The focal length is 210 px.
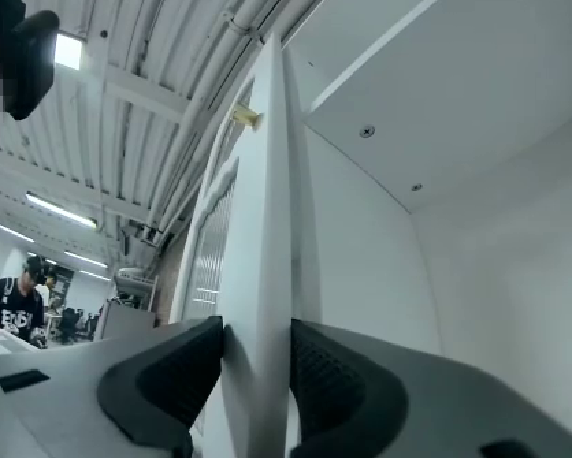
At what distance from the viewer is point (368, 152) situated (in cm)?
21.1

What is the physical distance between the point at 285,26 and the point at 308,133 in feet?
3.171

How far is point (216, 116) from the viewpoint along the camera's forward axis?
1.108 m

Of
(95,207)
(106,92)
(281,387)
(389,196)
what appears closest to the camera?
(281,387)

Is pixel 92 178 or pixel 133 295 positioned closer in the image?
pixel 92 178

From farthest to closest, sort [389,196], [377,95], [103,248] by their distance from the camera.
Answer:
[103,248] > [389,196] > [377,95]

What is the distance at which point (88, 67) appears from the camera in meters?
0.753

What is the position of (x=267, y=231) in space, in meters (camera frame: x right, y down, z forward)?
(-0.010, 0.002, 0.109)

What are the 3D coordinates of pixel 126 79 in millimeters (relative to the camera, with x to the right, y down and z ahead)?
(-1112, -1065, 990)

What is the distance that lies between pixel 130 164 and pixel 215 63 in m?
1.738

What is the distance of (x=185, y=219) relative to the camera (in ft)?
7.856

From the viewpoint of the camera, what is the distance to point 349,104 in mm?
163

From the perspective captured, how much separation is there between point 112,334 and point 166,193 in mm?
1479

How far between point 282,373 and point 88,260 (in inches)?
203.52

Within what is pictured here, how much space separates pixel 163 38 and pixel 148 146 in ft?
3.519

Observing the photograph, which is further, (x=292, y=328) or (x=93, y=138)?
(x=93, y=138)

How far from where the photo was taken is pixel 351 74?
0.460 feet

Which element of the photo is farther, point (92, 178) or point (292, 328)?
point (92, 178)

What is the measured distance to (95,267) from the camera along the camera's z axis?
3359mm

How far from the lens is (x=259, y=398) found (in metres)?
0.081

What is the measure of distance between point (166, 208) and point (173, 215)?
17.6 centimetres

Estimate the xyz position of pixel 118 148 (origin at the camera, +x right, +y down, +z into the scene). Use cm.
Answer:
(-172.6, -82.9, 162.6)

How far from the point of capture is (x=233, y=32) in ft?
2.270
